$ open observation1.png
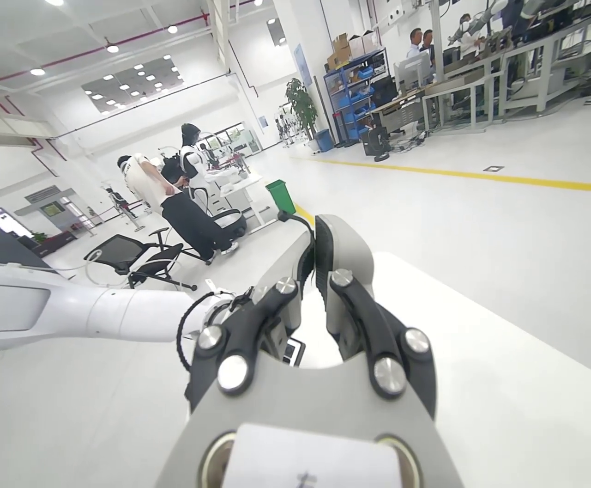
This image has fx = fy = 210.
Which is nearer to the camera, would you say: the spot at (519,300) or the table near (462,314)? the table near (462,314)
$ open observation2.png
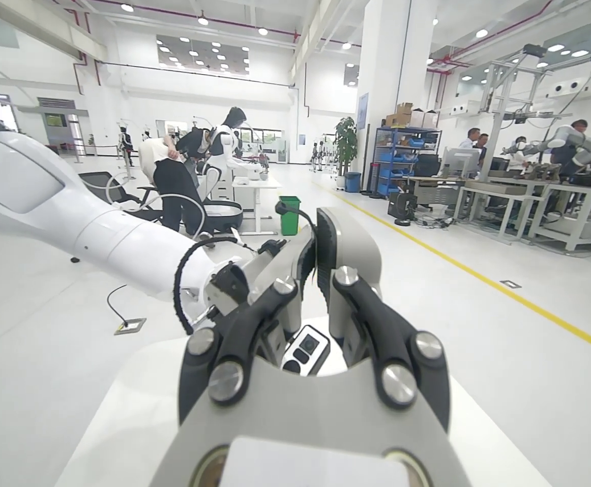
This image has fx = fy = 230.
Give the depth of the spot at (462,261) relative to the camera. about 2.3 meters
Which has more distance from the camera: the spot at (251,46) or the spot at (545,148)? the spot at (251,46)
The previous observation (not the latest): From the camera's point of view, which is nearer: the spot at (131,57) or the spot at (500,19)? the spot at (500,19)
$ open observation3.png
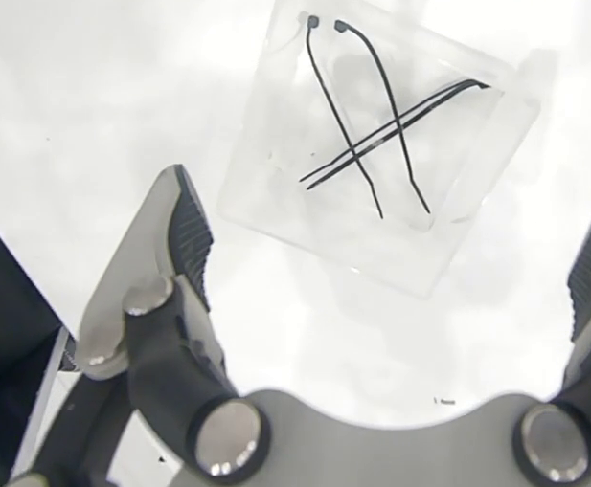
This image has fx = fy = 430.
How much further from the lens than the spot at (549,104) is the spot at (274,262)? about 0.1 meters
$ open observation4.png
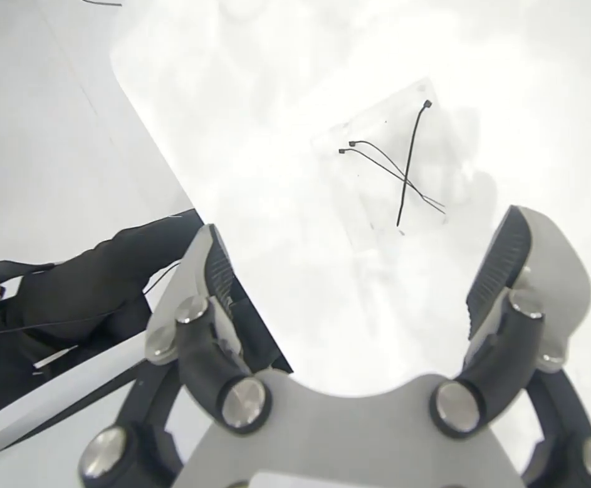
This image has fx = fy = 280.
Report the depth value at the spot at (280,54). about 0.2 meters
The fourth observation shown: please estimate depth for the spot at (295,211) about 0.3 meters
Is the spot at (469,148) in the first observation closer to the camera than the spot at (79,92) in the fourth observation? no
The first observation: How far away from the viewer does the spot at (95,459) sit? about 1.1 meters
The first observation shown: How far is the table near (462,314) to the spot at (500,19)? about 4.0 meters
